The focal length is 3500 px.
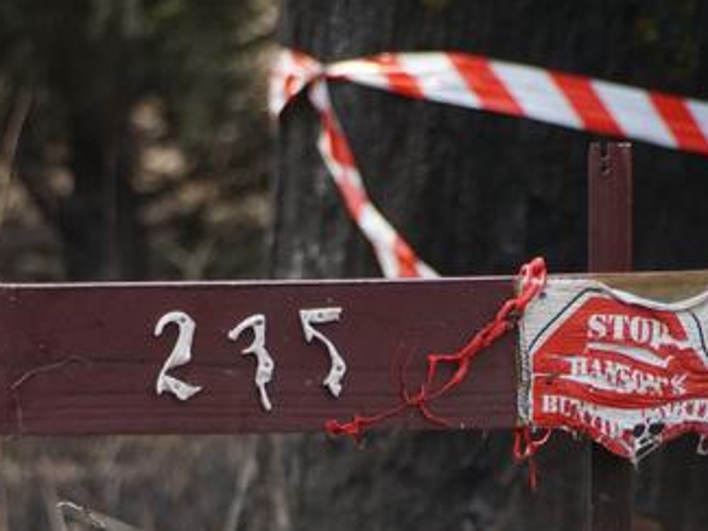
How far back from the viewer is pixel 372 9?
23.4 ft

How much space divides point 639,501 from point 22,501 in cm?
534

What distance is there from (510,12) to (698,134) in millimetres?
443

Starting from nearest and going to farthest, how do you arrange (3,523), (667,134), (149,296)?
(149,296) < (667,134) < (3,523)

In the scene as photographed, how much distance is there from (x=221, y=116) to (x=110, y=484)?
4262 mm

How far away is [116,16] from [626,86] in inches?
395

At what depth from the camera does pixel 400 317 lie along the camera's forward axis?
522 cm

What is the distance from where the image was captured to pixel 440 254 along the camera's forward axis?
7.05 m

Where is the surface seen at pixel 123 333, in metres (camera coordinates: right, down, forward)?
(-0.34, 0.10, 5.17)

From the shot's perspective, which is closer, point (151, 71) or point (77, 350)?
point (77, 350)

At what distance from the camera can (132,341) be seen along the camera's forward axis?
5.18 m

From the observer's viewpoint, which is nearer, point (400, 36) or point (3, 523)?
point (400, 36)

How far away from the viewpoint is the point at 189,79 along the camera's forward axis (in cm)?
1675

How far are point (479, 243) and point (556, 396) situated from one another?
1788 mm

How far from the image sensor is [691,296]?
17.1 feet

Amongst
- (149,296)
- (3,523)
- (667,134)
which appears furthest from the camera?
(3,523)

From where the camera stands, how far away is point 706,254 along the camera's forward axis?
277 inches

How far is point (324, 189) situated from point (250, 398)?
221 centimetres

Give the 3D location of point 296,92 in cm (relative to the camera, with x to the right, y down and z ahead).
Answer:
(-12, -36, 738)

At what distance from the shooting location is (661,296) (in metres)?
5.21

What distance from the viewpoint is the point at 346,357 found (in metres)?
5.21

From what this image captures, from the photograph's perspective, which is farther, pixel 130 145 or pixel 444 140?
pixel 130 145

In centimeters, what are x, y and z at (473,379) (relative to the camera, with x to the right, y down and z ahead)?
(18, 17, 524)
